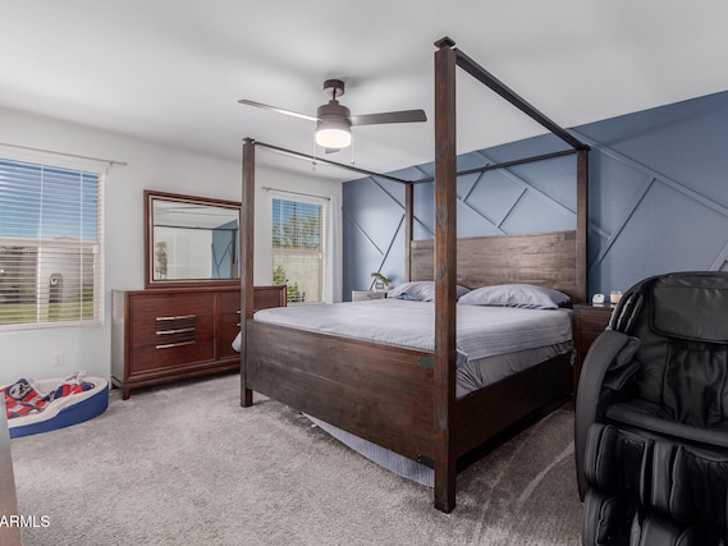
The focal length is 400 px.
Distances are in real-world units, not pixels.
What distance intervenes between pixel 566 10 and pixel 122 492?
3.25 meters

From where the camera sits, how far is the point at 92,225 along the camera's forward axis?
3.82 meters

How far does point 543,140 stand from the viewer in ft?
12.6

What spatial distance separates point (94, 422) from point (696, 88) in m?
4.98

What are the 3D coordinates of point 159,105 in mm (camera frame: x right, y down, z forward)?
(-1610, -1321, 3183)

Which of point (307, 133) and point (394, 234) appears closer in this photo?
point (307, 133)

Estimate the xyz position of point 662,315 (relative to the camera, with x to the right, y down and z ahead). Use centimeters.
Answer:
(145, 21, 194)

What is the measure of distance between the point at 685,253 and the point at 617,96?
131 centimetres

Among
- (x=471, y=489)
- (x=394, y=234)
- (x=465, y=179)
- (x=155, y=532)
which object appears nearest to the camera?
(x=155, y=532)

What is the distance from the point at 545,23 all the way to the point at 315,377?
2.38 meters

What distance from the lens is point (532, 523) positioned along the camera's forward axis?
5.72 ft

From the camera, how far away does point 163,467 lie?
225 cm

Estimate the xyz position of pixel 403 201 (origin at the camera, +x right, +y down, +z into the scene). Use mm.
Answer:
(510, -918, 5135)

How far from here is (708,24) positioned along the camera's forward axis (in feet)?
6.91

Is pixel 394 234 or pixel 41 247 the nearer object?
pixel 41 247

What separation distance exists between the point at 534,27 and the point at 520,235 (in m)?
2.10

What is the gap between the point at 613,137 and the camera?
134 inches

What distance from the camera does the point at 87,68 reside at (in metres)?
2.60

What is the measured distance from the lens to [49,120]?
3544 millimetres

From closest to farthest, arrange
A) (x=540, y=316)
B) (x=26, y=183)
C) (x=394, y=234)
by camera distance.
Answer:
(x=540, y=316), (x=26, y=183), (x=394, y=234)

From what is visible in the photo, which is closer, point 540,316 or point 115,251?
point 540,316

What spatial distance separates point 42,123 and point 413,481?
4.12m

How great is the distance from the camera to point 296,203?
17.8ft
